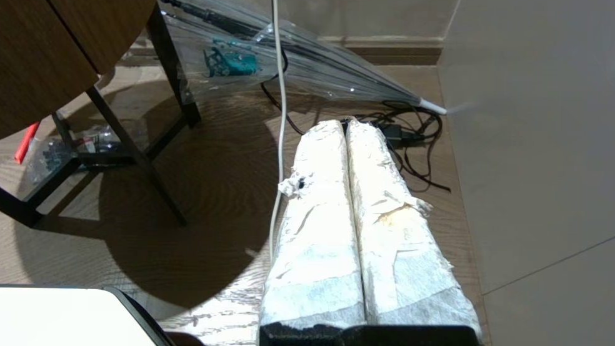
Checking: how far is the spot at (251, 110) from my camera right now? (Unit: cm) Its depth is about 90.0 cm.
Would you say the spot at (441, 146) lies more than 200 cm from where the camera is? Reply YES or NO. NO.
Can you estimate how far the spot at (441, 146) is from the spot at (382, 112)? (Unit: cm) 13.6 cm or so.
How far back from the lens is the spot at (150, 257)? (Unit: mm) Maybe 731 mm.
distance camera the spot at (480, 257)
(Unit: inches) 25.0 in or so.
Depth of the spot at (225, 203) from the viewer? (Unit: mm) The camera is 790 mm from the spot at (225, 203).
